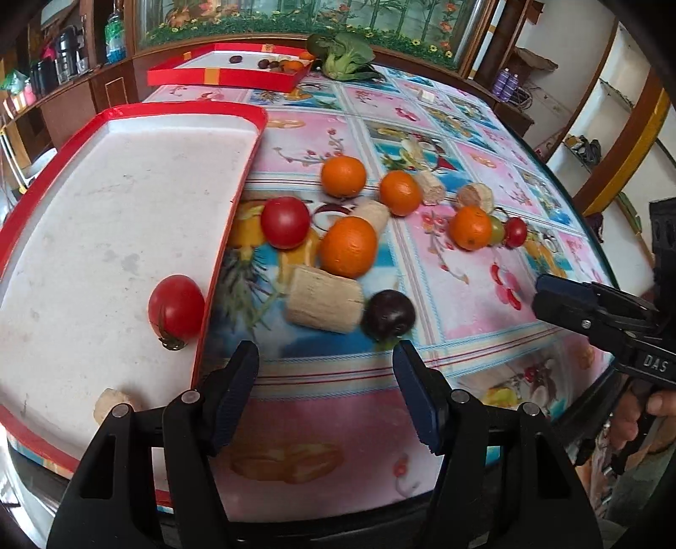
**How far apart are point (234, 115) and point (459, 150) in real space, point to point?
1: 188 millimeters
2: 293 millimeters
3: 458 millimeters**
2: 293 millimeters

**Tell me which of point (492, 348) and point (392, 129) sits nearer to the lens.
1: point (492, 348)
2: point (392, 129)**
1: point (492, 348)

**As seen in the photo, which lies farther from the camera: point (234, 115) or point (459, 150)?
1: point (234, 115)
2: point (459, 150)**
2: point (459, 150)

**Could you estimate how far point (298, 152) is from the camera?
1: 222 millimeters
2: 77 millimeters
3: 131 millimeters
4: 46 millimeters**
1: 222 millimeters

